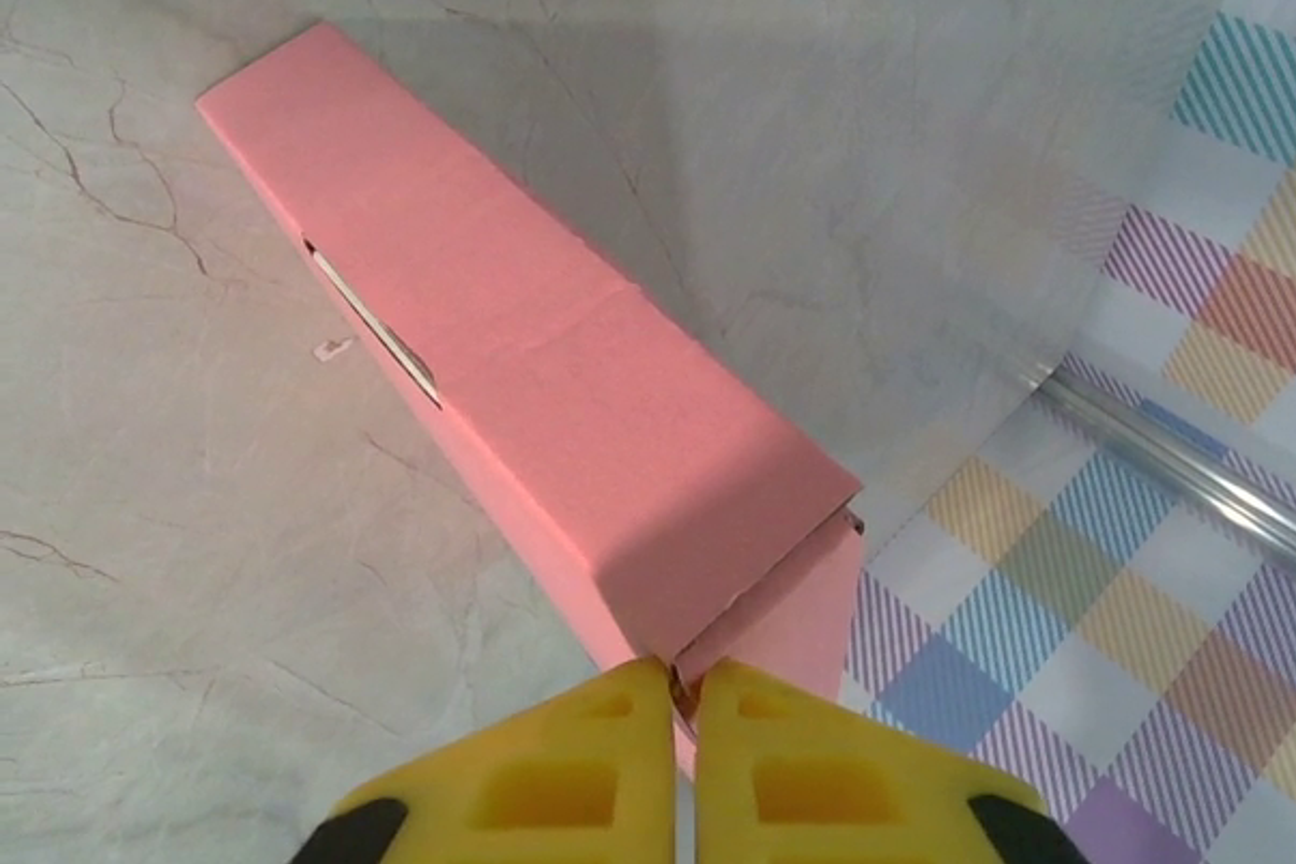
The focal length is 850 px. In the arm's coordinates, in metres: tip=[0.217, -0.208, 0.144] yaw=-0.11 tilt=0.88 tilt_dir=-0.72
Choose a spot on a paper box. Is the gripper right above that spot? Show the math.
Paper box: pixel (538, 366)
Spot straight below the gripper: (518, 543)
Offset right in the picture ≈ 0.013 m
Offset up in the picture ≈ 0.016 m
Picture right, in the arm's axes = (cos(yaw), sin(yaw)) = (cos(-0.11), sin(-0.11)) = (0.994, -0.110)
Picture up, in the arm's axes = (-sin(yaw), cos(yaw)) = (0.110, 0.994)
Move = offset right · picture right + offset up · picture up = 0.013 · (0.994, -0.110) + 0.016 · (0.110, 0.994) = (0.015, 0.014) m
New position = tip + move = (0.217, -0.208) + (0.015, 0.014) = (0.232, -0.194) m
Length of the move = √(0.015² + 0.014²) = 0.021 m
Lined up (within 0.02 m)? 0.021 ≥ 0.02, so no
